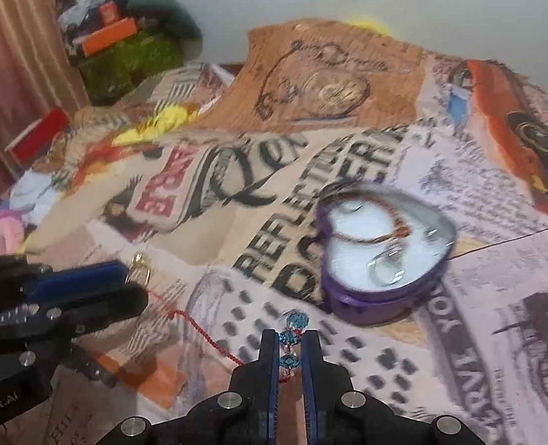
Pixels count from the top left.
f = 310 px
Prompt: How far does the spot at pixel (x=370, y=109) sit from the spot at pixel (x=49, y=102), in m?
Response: 1.744 m

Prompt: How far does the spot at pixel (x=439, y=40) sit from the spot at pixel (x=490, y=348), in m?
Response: 1.385 m

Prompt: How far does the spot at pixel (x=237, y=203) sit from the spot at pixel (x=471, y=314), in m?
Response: 0.200 m

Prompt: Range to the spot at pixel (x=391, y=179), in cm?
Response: 26.6 cm

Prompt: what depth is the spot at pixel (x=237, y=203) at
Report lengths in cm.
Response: 26.0 cm

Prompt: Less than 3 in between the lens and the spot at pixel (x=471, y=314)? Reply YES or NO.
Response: NO

